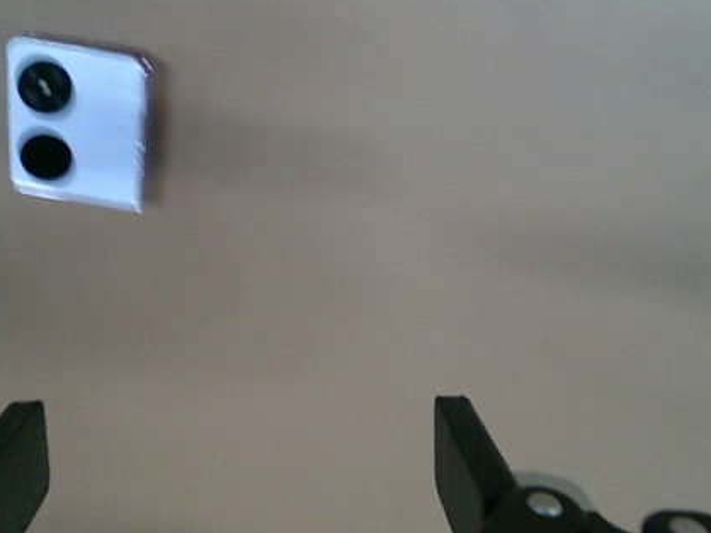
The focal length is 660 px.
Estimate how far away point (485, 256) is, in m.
0.342
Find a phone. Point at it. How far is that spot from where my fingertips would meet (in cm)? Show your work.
Where the fingertips would meet: at (241, 409), depth ≈ 16.4 cm
Phone: at (82, 121), depth ≈ 33.1 cm
Forward = object depth − fingertip depth = 33.1 − 16.4 = 16.7 cm
Right of the fingertips ≈ -9.1 cm
Down from the fingertips ≈ -8.4 cm
Distance = √(forward² + right² + down²) = √(16.7² + (-9.1)² + (-8.4)²) = 20.8 cm
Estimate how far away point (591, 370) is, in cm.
35.8
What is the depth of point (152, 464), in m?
0.430
